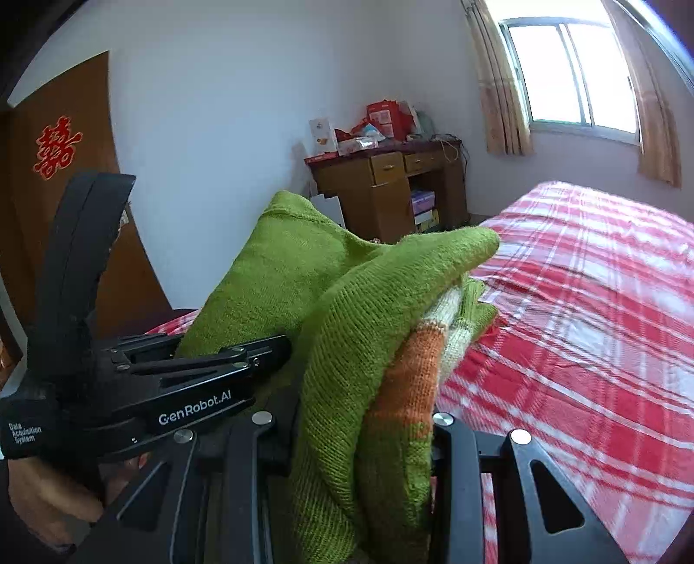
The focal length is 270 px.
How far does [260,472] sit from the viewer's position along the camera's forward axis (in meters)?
0.058

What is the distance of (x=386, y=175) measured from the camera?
1.342m

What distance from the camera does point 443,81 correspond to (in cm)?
147.7

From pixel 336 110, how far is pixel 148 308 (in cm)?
172.0

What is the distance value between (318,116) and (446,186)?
3.326ft

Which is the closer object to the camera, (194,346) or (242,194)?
(194,346)

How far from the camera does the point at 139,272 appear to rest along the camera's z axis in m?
1.042

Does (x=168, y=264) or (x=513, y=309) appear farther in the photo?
(x=168, y=264)

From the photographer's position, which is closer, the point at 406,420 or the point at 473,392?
the point at 406,420

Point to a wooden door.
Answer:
[34,210]

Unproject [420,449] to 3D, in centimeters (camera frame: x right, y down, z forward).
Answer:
(2.0, 4.3, 6.5)

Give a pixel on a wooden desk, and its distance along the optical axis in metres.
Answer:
[391,187], 1.382 metres

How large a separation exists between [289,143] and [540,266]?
62.48 inches

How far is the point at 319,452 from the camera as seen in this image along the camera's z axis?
0.069 meters

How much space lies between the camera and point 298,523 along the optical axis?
6.0cm

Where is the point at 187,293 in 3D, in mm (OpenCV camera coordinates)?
(-912, -24, 1315)

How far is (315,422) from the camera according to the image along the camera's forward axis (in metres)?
0.074

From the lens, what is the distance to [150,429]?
0.069 metres

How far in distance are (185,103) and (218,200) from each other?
63.3 cm
